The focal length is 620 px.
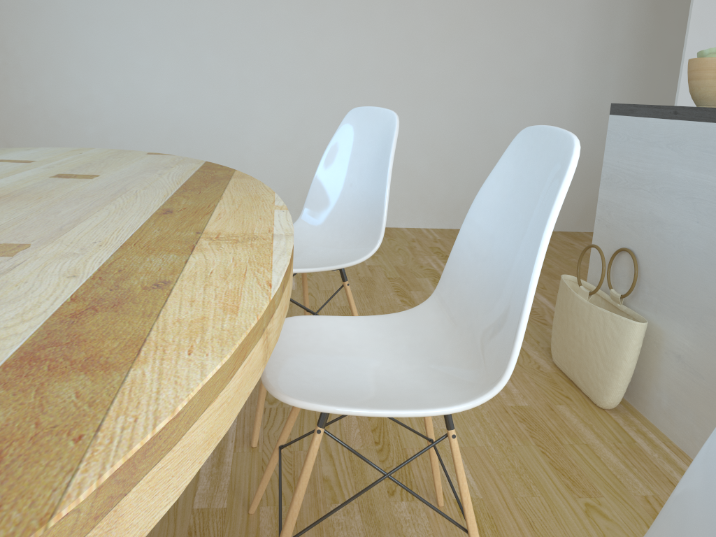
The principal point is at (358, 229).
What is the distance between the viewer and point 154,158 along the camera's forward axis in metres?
1.78

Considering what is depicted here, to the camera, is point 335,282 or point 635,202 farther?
point 335,282

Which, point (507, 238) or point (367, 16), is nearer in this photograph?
point (507, 238)

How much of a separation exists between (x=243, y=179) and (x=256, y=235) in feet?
1.88

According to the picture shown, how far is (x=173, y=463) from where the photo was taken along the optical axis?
1.36 feet

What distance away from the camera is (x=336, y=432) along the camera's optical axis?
1750 millimetres

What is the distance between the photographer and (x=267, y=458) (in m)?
1.61

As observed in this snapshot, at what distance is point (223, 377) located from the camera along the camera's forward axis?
1.62 feet

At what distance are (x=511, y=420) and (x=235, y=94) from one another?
3.01 metres

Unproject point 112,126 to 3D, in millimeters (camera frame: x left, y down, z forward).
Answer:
(1623, -684, 4099)

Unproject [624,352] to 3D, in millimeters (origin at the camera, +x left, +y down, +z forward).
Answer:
(-798, 368, 1856)

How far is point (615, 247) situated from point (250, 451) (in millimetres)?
1366

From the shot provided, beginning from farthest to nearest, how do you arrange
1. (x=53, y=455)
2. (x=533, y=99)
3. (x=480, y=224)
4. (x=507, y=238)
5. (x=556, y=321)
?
(x=533, y=99) → (x=556, y=321) → (x=480, y=224) → (x=507, y=238) → (x=53, y=455)

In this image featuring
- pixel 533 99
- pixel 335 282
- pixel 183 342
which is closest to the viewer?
pixel 183 342

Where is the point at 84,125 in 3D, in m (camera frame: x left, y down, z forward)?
(1.80, -0.68, 4.08)

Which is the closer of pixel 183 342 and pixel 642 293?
pixel 183 342

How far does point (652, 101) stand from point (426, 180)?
5.77 ft

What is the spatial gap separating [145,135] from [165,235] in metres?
3.51

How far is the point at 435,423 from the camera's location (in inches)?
71.9

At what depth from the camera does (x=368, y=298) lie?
291 cm

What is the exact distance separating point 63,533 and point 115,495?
4 cm

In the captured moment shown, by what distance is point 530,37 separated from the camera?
4.31m

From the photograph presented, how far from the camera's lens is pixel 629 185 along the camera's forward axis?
2041 mm
